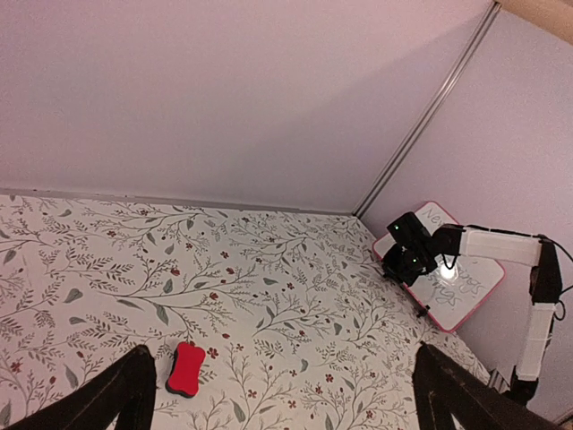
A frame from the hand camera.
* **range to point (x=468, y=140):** 0.824 metres
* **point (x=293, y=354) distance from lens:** 0.454 metres
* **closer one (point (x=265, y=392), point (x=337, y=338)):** point (x=265, y=392)
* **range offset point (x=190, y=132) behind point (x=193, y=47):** 0.108 metres
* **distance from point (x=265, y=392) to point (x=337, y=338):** 0.202 metres
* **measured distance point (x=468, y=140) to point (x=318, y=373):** 0.810 metres
